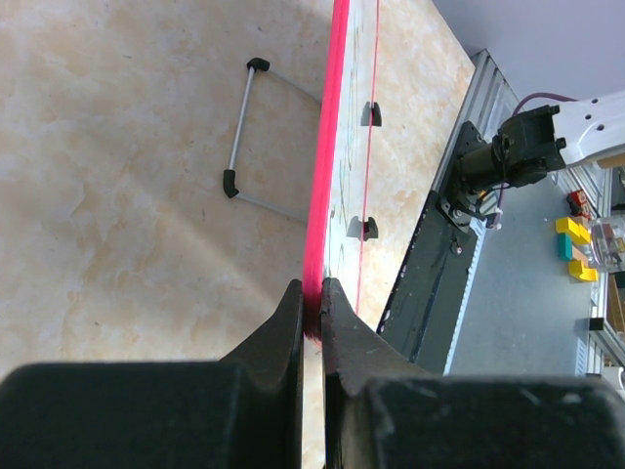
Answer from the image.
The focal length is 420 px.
Operator: Of the point at (248,42) and the point at (536,207), is the latter farther from the camera? Reply YES or NO.
Robot: YES.
Operator: Of the point at (562,57) and the point at (100,177), is the latter farther from the camera? Reply YES or NO.
Robot: NO.
Operator: Of the point at (531,317) and the point at (209,148), is the latter farther from the camera? Reply YES or NO.
Robot: NO.
